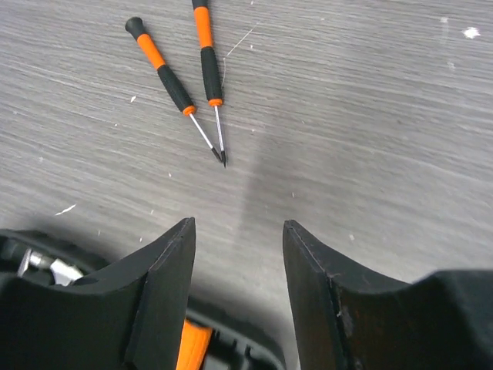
Query: If I wanted my jaws lined up with the small screwdriver at (134, 25), how far would I slide sideways (inches)?
Result: The off-center distance of the small screwdriver at (134, 25) from the gripper centerline is 3.4 in to the left.
Query: gripper pushed 10 in where it points... still short of the small screwdriver at (134, 25)?
Result: no
